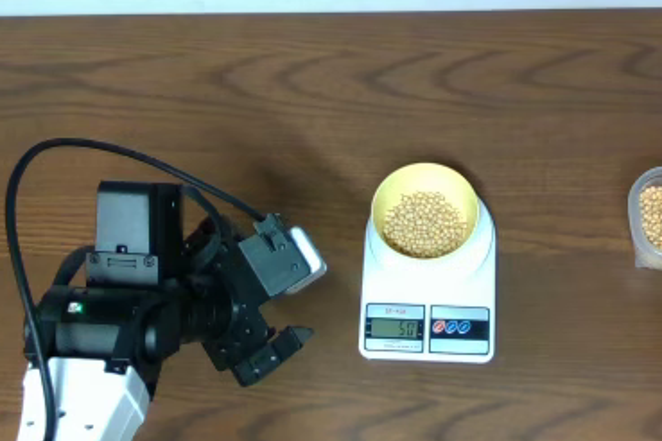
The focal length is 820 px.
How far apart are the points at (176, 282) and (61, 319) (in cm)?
12.0
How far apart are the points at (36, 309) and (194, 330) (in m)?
0.13
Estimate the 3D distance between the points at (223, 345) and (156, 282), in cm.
13.0
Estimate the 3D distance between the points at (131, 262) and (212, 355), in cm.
14.8
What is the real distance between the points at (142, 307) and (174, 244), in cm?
9.1
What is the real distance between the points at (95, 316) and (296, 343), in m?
0.20
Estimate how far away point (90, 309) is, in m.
0.51
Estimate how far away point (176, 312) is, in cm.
56.2
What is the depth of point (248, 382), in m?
0.70
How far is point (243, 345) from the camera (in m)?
0.67
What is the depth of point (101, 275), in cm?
56.3
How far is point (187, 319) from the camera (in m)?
0.61
